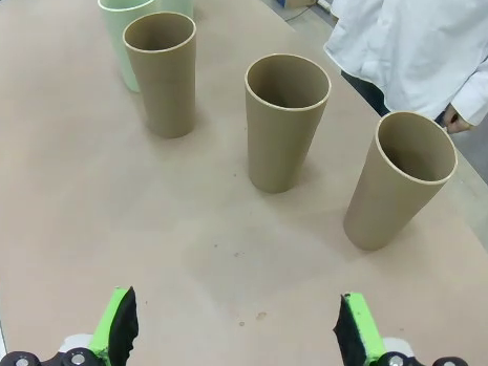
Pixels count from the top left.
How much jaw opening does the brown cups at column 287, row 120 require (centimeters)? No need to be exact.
8cm
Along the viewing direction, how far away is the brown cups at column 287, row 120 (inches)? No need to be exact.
14in
